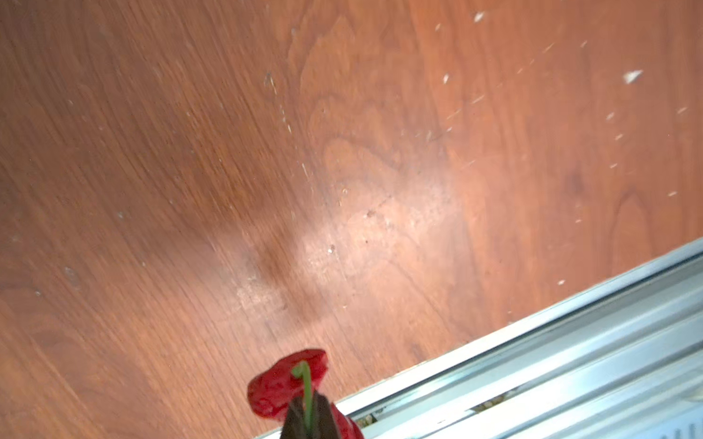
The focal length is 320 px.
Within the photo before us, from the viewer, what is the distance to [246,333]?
16.7cm

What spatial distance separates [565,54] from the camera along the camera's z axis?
0.17m

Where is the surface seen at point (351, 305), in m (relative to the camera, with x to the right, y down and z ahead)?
(-0.001, 0.045, 0.178)

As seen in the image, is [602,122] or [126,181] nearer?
[126,181]

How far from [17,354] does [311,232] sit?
0.16m

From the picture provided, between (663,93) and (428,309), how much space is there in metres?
0.16

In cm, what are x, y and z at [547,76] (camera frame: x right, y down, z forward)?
(9.4, -6.6, 17.2)

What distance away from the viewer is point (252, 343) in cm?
16.9

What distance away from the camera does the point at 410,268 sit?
18.1 centimetres

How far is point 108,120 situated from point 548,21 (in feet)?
0.67

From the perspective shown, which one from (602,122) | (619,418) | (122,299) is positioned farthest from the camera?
(619,418)

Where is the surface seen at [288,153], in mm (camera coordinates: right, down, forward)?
(-31, -29, 149)

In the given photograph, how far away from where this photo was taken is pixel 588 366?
232 millimetres

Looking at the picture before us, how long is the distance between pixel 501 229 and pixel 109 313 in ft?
0.70

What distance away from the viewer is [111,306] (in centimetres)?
14.6

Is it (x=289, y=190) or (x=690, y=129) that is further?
(x=690, y=129)

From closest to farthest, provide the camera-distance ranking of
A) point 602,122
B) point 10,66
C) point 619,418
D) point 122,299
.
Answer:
point 10,66, point 122,299, point 602,122, point 619,418

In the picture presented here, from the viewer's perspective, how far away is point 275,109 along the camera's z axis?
143 mm

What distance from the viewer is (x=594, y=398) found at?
24.2 cm

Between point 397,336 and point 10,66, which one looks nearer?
point 10,66

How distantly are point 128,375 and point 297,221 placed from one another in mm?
122

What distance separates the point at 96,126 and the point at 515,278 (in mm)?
229

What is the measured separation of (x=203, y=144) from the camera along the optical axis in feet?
0.46
